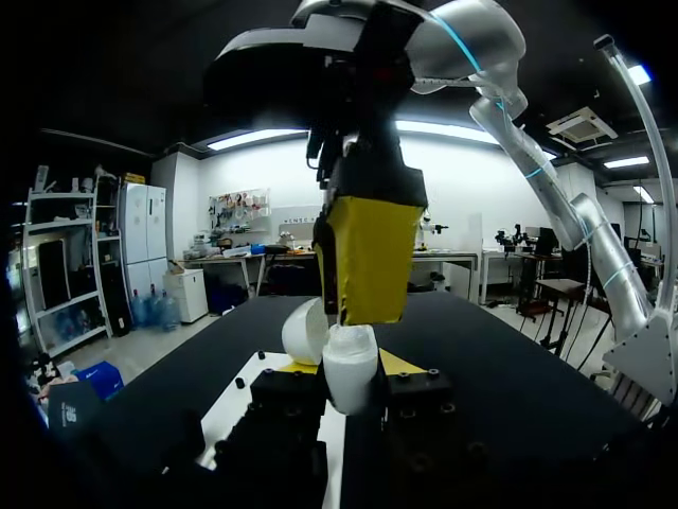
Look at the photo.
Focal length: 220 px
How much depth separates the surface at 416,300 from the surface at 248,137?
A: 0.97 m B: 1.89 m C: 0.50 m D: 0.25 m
B
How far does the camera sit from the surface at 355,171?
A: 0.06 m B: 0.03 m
A
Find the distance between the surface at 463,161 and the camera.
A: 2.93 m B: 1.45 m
A
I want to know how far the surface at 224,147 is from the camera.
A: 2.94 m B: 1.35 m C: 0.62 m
A
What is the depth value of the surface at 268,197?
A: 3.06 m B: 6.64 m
A
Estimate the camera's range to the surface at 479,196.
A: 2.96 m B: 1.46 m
A
